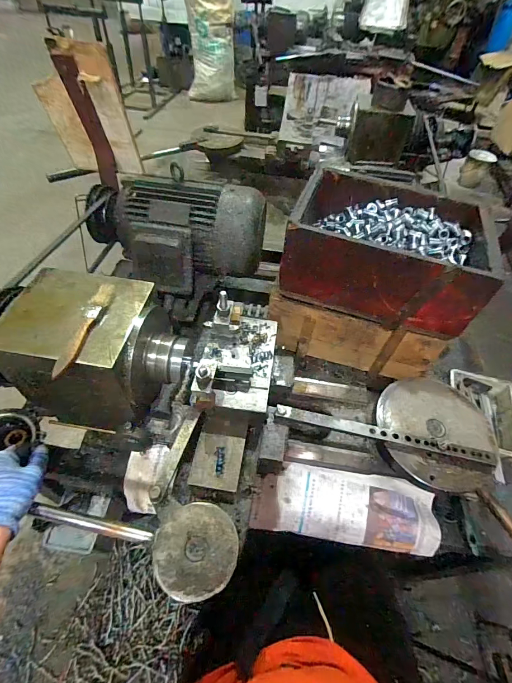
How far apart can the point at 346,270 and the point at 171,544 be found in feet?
1.578

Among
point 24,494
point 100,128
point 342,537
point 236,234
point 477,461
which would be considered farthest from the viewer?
point 100,128

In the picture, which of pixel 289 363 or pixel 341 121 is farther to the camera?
pixel 341 121

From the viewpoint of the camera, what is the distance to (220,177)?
1245 millimetres

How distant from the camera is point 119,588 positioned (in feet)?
3.396

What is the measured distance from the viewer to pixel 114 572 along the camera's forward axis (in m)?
1.071

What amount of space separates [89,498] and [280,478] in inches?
13.92

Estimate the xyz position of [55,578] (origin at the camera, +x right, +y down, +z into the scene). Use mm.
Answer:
(-644, 760, 1079)

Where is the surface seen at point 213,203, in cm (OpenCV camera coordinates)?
(-8.7, -28.2, 68.9)

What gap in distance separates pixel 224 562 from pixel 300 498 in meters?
0.218

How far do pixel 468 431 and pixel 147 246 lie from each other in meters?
0.660

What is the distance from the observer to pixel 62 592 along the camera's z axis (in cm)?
106.0

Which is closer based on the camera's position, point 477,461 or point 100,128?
point 477,461

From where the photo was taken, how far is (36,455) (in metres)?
0.468

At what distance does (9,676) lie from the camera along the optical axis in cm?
93.4

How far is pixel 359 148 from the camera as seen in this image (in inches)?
44.70

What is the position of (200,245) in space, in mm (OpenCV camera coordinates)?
(-114, -197, 694)

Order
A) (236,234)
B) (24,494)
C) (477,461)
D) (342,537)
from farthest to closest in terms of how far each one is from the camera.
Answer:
(236,234), (342,537), (477,461), (24,494)

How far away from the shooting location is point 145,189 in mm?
684

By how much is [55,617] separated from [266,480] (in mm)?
971

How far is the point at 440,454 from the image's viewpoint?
51.1 cm

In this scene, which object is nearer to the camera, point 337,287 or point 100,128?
point 337,287

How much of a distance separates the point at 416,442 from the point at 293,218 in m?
0.408
